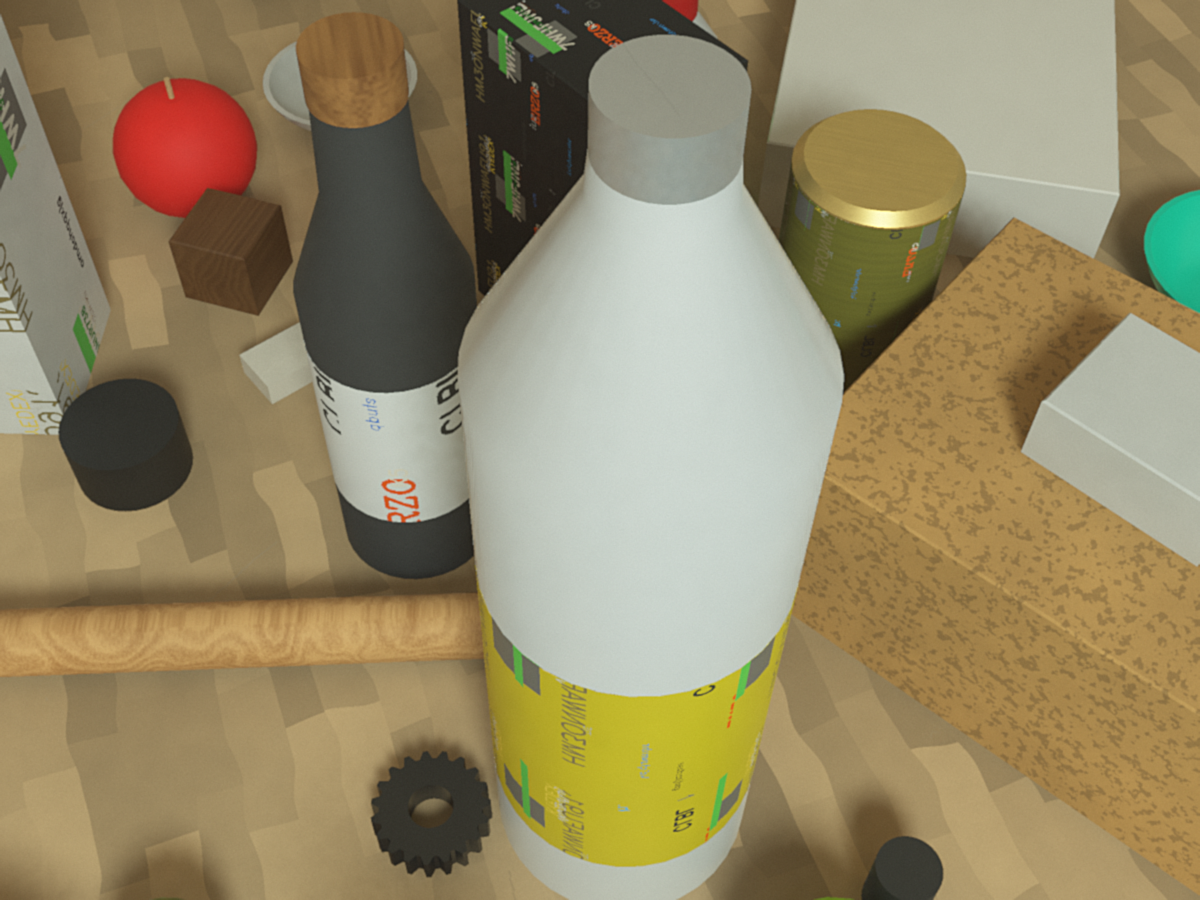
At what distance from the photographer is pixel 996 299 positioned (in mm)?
532

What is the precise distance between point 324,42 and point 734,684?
0.687 ft

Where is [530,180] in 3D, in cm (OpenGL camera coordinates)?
(-2.7, 10.7, -56.1)

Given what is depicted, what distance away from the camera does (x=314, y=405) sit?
0.61m

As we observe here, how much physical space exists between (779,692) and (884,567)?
73 mm

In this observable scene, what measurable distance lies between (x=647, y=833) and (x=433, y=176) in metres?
0.39

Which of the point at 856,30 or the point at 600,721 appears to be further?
the point at 856,30

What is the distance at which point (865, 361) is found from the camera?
0.58m

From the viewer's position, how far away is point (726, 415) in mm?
290

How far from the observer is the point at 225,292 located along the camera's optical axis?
638 millimetres

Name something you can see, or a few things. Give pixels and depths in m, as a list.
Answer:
- gear [443,837]: 0.484 m

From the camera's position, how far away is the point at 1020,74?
679 mm

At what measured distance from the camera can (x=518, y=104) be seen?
21.13 inches

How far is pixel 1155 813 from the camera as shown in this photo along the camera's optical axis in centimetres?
47.5

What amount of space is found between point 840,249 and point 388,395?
18.1 centimetres

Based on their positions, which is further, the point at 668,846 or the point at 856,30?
the point at 856,30

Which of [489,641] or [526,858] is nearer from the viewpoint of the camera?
[489,641]

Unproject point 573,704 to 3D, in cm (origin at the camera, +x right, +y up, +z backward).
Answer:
(-0.7, -6.6, -36.9)
